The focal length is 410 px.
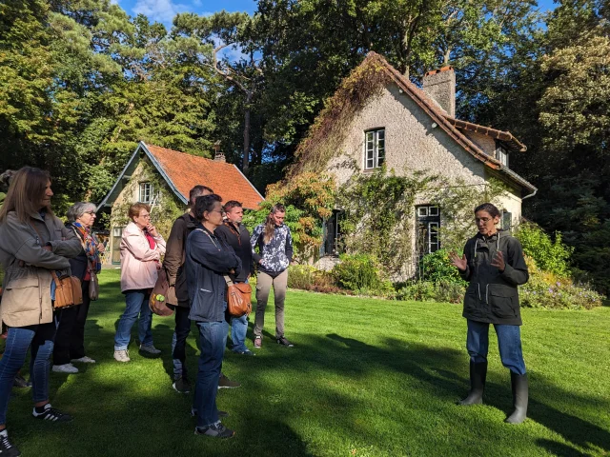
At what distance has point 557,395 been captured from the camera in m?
4.26

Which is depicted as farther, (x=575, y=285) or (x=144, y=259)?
(x=575, y=285)

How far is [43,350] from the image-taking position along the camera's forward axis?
126 inches

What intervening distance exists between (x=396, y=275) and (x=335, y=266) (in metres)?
2.48

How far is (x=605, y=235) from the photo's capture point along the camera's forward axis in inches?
614

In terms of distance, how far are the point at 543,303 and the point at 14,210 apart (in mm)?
11419

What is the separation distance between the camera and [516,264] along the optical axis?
12.2 ft

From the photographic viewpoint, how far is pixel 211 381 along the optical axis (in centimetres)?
313

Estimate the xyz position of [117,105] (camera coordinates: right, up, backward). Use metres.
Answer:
(-13.33, 8.78, -29.17)

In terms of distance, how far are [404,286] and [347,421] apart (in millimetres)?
10640

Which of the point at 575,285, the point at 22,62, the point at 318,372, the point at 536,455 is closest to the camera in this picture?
the point at 536,455

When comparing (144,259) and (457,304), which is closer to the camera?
(144,259)

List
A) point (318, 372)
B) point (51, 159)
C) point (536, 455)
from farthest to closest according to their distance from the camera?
point (51, 159) > point (318, 372) > point (536, 455)

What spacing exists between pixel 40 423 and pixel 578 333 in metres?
8.12

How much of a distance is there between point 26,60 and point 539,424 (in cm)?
2622

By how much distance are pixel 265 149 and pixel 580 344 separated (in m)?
28.2

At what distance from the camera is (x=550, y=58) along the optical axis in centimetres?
1870

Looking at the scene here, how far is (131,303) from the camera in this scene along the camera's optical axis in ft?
16.3

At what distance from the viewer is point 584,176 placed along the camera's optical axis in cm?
1888

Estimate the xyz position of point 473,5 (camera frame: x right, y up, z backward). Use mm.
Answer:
(9112, 12107, -22203)

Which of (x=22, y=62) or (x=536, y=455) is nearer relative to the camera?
(x=536, y=455)

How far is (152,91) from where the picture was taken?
2995 centimetres

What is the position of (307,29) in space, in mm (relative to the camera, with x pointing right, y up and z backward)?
(125, 10474, -21500)
